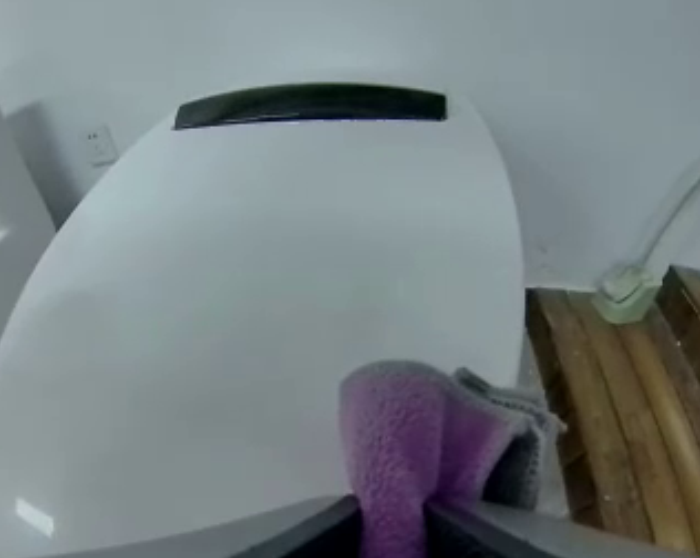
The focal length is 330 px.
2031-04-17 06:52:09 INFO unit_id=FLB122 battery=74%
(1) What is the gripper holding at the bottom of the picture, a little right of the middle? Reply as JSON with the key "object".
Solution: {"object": "purple cloth"}
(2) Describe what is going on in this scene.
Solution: A gripper holds a purple and grey cloth over a large, glossy white surface that looks like a closed toilet lid, with a dark strip at its far end. The wall behind is pale and has a power outlet on the left. On the right, a pale green holder with a white handle stands on a brown floor that looks like wooden planks.
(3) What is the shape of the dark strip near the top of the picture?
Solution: Long, thin and slightly curved
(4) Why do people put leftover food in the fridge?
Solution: The cold slows the growth of germs, so the food stays safe to eat for longer.
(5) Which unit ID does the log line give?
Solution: FLB122
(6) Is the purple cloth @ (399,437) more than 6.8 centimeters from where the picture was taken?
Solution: yes
